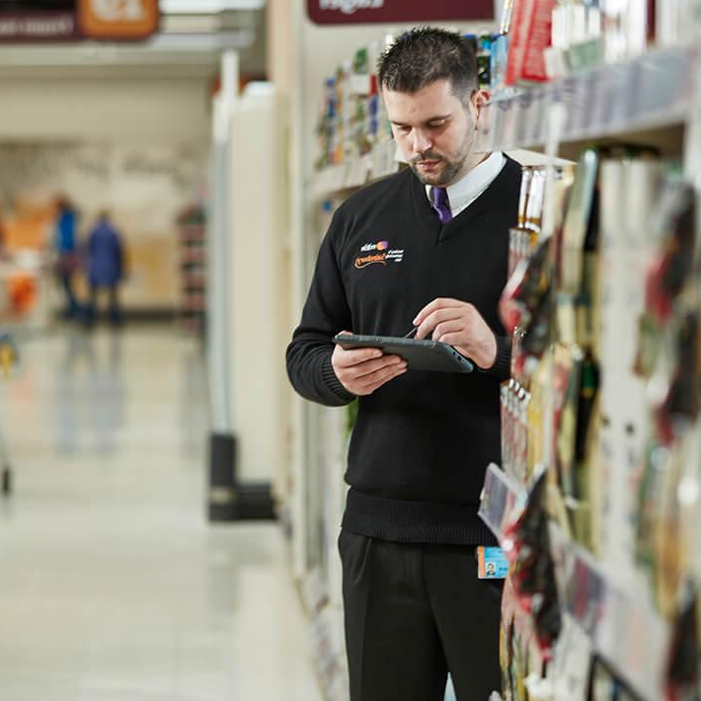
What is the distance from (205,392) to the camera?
25.7m

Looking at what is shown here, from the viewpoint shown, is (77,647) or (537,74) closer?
(537,74)

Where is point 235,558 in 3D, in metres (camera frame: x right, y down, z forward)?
(-0.53, 0.96, 12.22)

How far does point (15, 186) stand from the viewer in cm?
5135

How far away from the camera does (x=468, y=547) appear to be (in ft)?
15.4

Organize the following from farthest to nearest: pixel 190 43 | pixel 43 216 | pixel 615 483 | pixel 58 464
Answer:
1. pixel 43 216
2. pixel 190 43
3. pixel 58 464
4. pixel 615 483

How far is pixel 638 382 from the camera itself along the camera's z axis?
8.99 ft

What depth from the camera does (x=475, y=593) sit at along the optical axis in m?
4.65

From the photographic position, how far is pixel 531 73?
342 centimetres

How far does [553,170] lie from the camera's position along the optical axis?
11.4ft

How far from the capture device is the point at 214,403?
15.4m

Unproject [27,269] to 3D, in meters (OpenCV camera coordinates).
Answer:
(-4.68, -1.18, 38.34)

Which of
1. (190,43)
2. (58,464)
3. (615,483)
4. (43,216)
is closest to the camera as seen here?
(615,483)

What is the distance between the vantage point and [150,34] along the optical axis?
21765mm

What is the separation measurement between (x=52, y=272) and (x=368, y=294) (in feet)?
142

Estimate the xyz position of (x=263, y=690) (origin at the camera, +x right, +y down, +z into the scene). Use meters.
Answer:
(-0.29, 1.11, 8.65)

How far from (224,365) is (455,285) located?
9.99 metres

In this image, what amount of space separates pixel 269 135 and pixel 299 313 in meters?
3.75

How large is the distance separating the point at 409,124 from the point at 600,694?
1.56 metres

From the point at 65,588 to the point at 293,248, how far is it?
1.92m

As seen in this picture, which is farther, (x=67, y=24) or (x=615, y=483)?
(x=67, y=24)

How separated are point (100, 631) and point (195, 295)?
32.4m

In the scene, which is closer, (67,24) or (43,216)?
(67,24)
